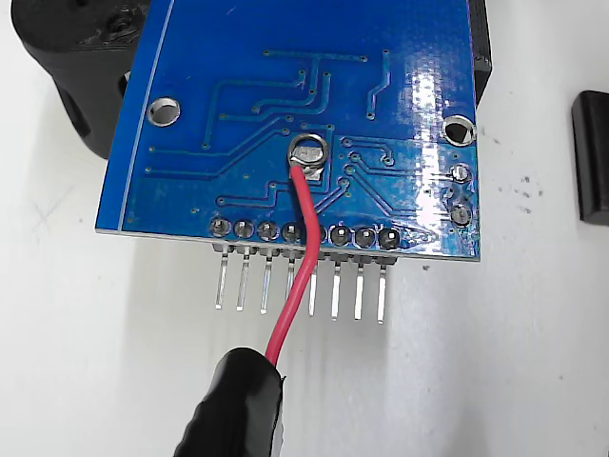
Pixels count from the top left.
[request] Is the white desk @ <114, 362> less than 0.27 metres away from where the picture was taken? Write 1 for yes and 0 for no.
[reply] 1
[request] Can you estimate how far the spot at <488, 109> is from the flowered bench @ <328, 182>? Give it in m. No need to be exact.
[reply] I can't see the flowered bench here.
